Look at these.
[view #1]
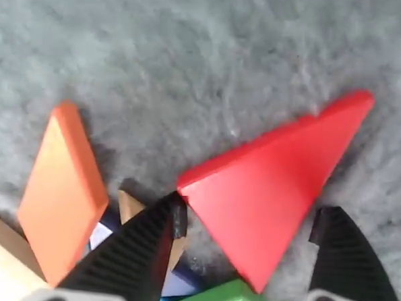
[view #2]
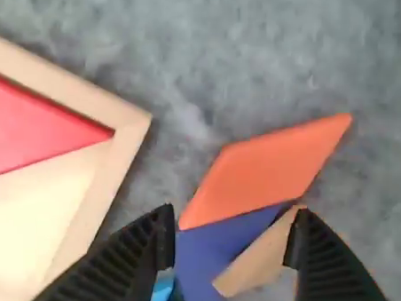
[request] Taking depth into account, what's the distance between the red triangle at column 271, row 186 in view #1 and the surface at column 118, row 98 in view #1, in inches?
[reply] 2.3
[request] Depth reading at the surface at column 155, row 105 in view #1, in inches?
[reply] 3.9
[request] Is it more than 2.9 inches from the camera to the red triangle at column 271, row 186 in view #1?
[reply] Yes
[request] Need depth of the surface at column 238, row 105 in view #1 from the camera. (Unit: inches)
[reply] 3.8
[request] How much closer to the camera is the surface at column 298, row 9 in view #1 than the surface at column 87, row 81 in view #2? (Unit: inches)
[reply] 2.4
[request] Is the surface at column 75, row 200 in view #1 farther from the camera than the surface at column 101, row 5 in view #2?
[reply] No
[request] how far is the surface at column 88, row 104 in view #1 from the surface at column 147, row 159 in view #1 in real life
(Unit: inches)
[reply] 1.1
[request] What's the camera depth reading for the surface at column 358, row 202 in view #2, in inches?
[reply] 6.5
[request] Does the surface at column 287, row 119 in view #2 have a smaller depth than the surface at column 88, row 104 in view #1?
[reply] No
